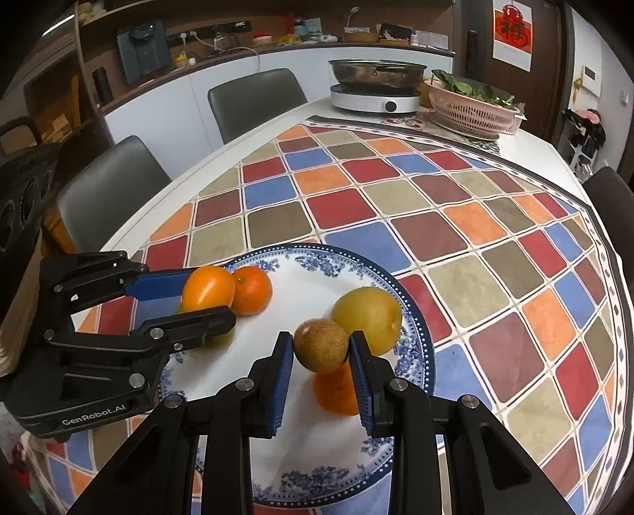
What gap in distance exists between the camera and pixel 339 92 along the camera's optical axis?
0.491 meters

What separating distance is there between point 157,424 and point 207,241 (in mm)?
246

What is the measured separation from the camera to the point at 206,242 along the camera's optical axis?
0.267 meters

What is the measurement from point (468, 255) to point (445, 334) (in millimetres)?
97

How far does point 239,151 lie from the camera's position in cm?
42.6

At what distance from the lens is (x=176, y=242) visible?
27.4 cm

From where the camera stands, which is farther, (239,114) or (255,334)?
(239,114)

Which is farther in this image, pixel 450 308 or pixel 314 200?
pixel 314 200

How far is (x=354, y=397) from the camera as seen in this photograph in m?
0.129

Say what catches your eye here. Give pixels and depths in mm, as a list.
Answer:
- blue-and-white plate (301, 261): 220 mm
- yellow pear (367, 319): 142 mm
- brown kiwi (321, 345): 103 mm
- orange (208, 287): 127 mm
- steel pan (371, 75): 413 mm

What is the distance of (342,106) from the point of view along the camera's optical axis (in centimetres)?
51.0

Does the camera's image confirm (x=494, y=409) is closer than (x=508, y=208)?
Yes

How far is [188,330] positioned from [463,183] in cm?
37.5

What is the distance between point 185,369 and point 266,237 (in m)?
0.157

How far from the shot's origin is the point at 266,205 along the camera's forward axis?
29.7 centimetres

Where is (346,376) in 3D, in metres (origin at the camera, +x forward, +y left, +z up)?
(0.134, -0.015, -0.061)

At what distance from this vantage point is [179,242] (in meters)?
0.273

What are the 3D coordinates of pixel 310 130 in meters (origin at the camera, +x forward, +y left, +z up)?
(0.457, 0.022, 0.304)
